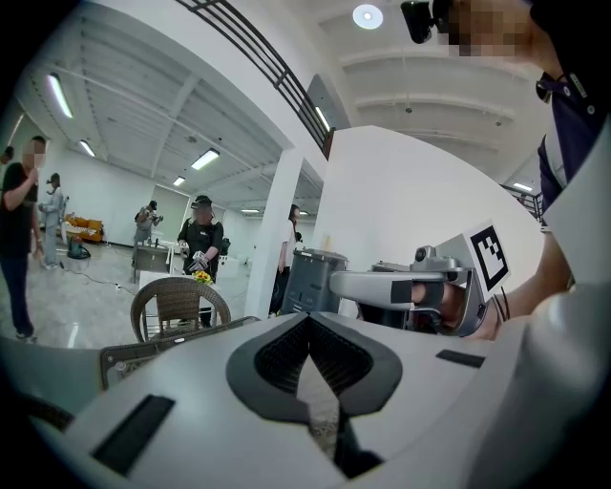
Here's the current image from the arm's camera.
Prompt: Measure the spot at pixel x=187, y=205 to the spot at pixel x=257, y=198, straight line. I need it in feet.
Response: 8.6 ft

Prompt: distance from camera to the spot at pixel x=341, y=134 in feet?
Response: 8.1 ft

Prompt: Verify: the spot at pixel x=403, y=194 has smaller depth from the camera than the spot at pixel x=183, y=214. (yes/no)
Response: Yes

Prompt: Give me the depth of the spot at pixel x=353, y=259. I need it in feet.
Response: 6.8 ft

Prompt: How far apart are the spot at pixel x=403, y=253 and the spot at pixel x=183, y=214 in real space, point to point in feet?
Response: 20.6 ft

